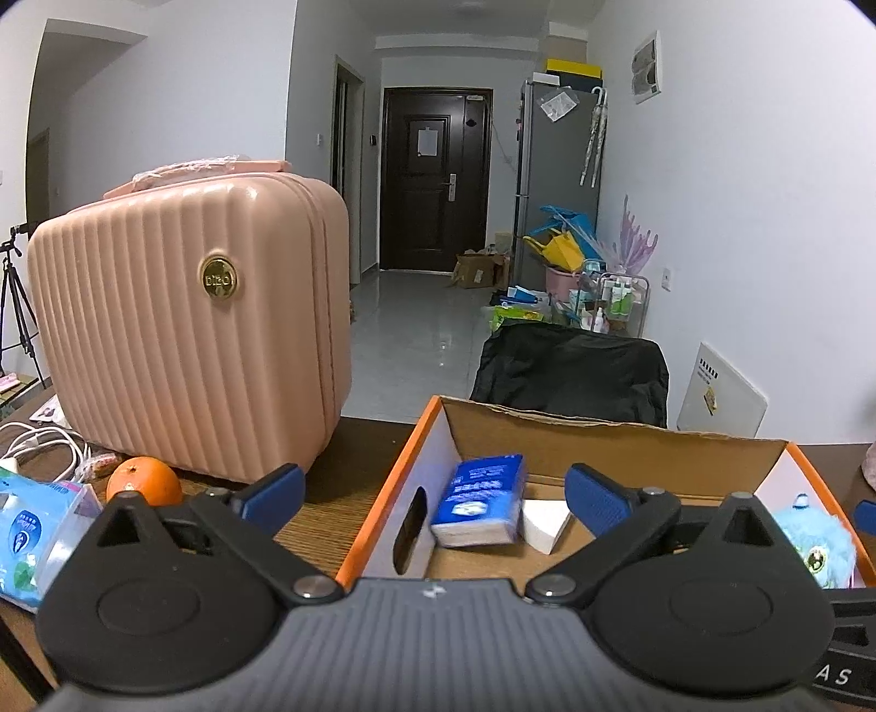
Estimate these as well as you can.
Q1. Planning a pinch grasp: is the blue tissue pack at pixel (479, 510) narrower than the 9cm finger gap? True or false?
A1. true

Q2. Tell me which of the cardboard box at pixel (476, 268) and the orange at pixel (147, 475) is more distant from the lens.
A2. cardboard box

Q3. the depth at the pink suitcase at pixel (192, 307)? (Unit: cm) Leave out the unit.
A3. 22.8

